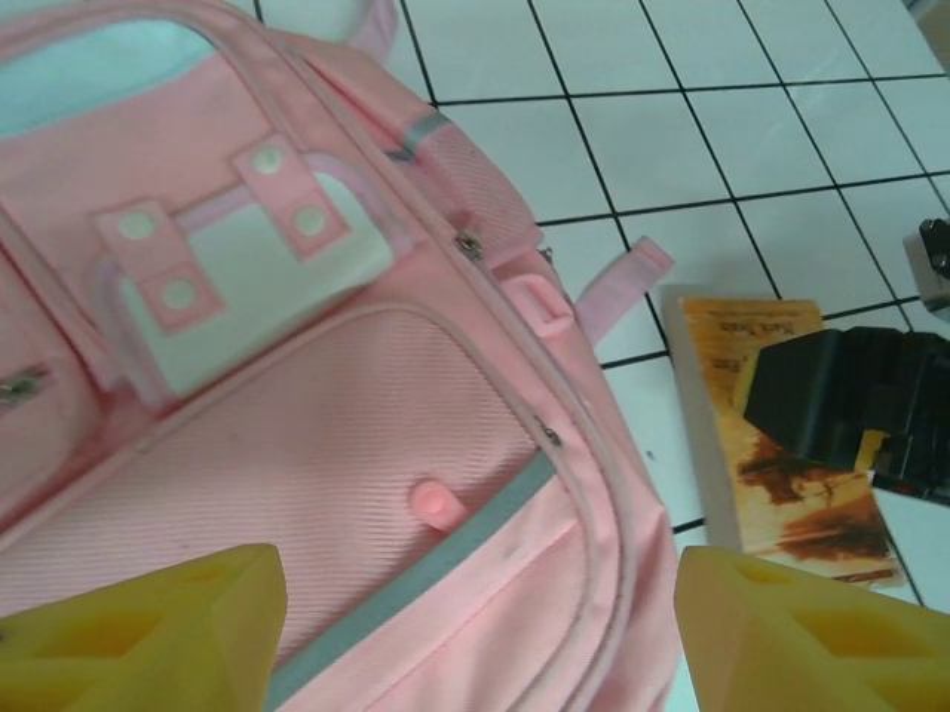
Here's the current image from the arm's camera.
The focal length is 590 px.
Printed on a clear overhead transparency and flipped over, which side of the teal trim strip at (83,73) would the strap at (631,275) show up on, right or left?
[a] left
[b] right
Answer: [a] left
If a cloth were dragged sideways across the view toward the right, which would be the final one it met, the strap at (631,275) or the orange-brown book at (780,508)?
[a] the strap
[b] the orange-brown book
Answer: [b] the orange-brown book
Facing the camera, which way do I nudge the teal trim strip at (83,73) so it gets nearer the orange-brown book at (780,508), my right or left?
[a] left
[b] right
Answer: [a] left
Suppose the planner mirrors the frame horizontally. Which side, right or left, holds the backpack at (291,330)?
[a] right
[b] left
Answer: [a] right
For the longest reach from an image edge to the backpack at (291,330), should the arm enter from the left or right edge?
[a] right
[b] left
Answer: [a] right
